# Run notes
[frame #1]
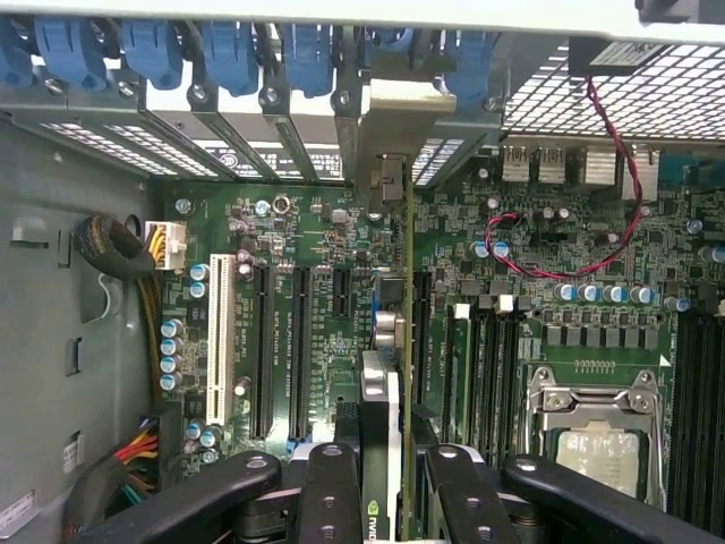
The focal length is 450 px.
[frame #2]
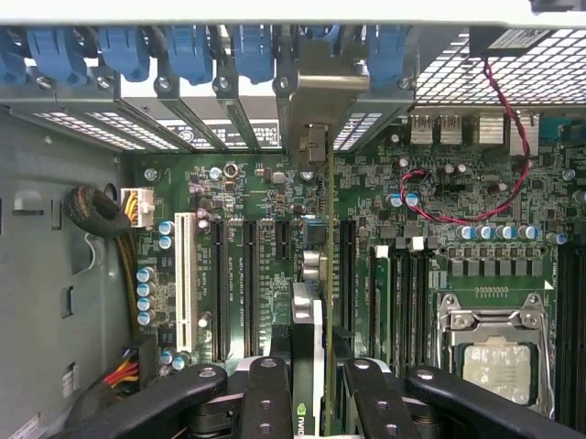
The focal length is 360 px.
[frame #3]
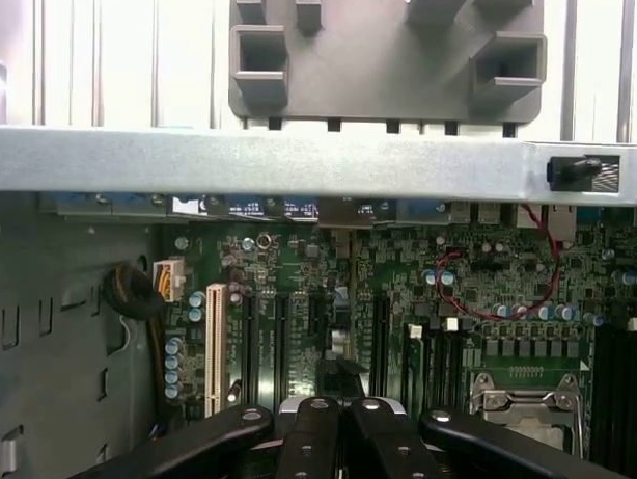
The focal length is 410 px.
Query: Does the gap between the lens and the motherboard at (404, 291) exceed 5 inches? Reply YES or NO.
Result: YES
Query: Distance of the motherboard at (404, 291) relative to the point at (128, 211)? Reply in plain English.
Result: Straight line: 6.7 inches.
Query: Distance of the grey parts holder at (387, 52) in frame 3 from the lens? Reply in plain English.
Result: About 10.8 inches.
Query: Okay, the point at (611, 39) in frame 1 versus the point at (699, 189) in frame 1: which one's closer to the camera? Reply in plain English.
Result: The point at (611, 39) in frame 1, I think.
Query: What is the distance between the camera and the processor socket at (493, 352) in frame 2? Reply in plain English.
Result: 9.0 inches.
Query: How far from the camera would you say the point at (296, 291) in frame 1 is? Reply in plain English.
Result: Roughly 9.2 inches.
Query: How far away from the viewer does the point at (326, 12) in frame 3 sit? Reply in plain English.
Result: Somewhere near 10.7 inches.
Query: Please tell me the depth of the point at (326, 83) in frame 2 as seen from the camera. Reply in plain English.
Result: It's 4.5 inches away.
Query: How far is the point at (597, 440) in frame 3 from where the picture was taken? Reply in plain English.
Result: It's roughly 10.2 inches from the lens.
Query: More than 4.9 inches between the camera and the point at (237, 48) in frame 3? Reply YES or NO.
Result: YES
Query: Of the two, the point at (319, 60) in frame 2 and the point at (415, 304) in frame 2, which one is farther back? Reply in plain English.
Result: I'd go with the point at (415, 304) in frame 2.
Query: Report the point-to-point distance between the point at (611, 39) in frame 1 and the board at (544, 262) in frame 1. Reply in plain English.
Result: About 6.4 inches, straight-line.
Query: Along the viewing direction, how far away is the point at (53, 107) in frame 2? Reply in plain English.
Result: It's 5.0 inches away.
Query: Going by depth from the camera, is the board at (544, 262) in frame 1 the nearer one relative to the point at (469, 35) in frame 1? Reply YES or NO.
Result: NO
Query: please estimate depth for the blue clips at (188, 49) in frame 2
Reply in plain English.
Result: About 4.2 inches from the camera.
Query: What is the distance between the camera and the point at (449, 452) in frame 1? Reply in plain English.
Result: Depth: 4.1 inches.
